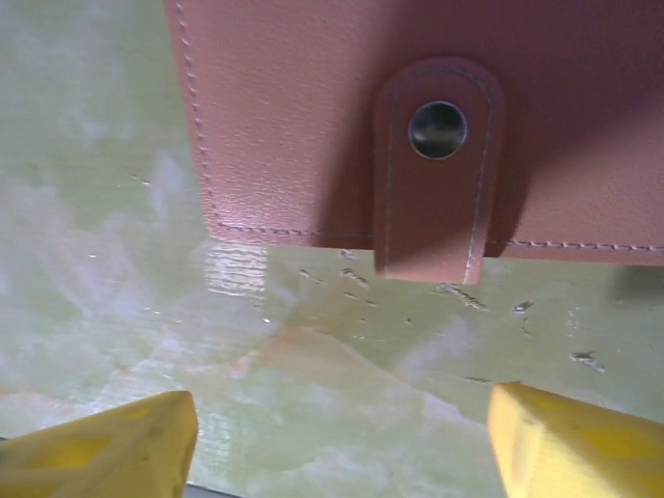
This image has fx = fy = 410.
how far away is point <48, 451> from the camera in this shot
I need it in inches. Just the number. 2.7
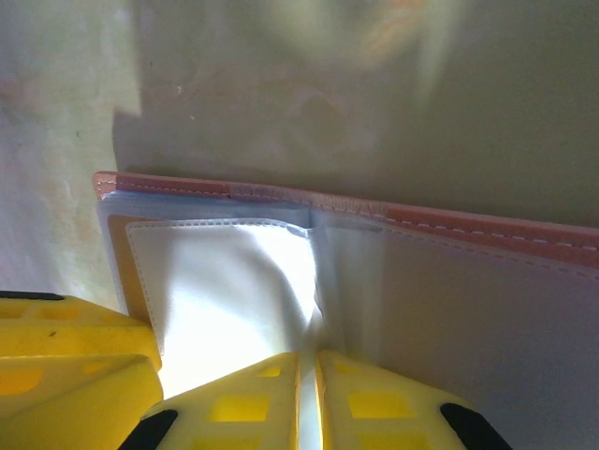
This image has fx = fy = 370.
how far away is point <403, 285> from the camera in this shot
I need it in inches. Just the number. 2.9
